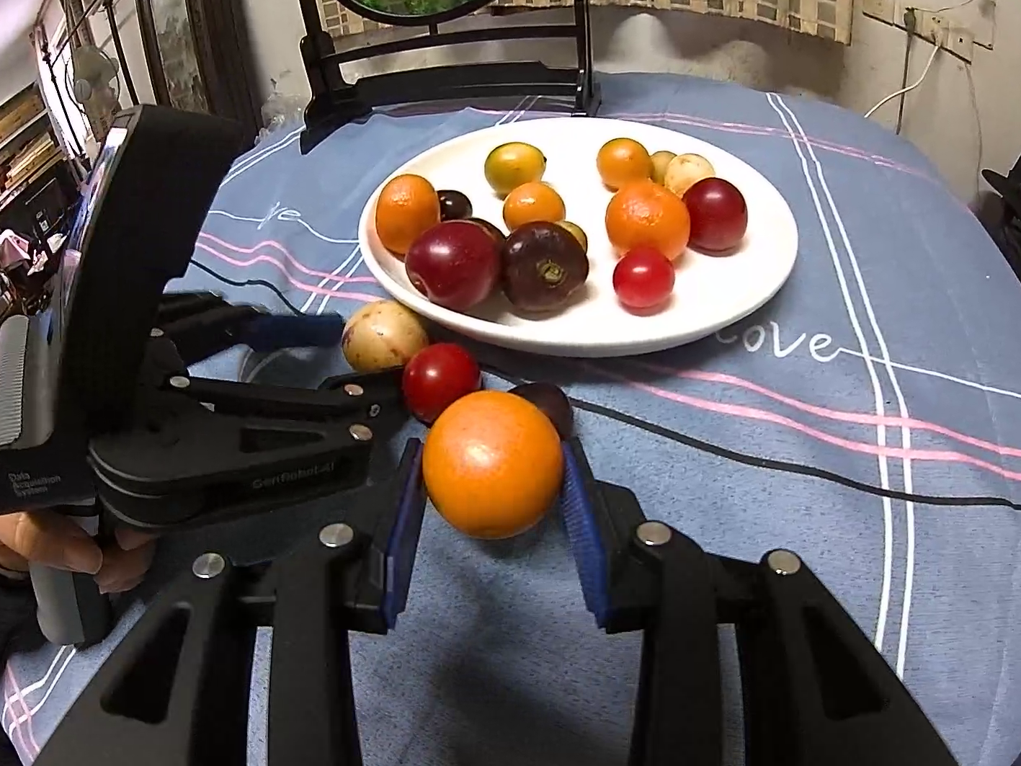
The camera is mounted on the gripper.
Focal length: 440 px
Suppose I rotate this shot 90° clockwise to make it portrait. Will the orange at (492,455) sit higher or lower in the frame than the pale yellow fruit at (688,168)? higher
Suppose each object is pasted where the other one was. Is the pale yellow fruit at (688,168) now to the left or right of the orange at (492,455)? left
